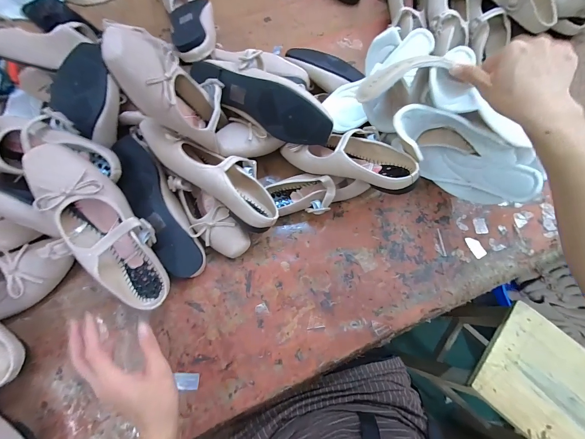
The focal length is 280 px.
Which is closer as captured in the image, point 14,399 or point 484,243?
point 14,399

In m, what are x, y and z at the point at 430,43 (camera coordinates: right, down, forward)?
(0.235, -0.299, 0.471)

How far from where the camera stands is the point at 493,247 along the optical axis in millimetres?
486

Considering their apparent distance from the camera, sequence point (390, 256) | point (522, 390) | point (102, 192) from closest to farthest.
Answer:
point (102, 192) → point (390, 256) → point (522, 390)

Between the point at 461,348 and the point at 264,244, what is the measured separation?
38.32 inches

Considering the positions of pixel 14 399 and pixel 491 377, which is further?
pixel 491 377

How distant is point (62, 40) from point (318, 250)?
50.4 cm

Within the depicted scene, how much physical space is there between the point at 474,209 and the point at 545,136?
0.236 m

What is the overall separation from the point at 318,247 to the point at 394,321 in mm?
166

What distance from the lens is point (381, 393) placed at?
0.440m

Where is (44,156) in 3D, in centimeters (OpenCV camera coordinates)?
(-30.4, -7.7, 33.9)

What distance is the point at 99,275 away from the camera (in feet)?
1.184

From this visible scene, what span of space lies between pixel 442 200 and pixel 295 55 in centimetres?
39.3

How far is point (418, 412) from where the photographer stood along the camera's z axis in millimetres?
436

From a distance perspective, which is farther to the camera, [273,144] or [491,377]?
[491,377]

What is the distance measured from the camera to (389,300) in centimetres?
44.9

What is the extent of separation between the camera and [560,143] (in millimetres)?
278

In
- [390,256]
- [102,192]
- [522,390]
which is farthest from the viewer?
[522,390]

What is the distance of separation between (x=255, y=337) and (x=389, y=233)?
0.281m

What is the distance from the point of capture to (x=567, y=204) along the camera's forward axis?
283 mm

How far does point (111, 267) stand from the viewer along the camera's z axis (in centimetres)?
38.3

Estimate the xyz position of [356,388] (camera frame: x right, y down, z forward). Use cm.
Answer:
(10.4, 27.3, 44.7)

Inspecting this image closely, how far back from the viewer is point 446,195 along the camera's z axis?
20.32 inches
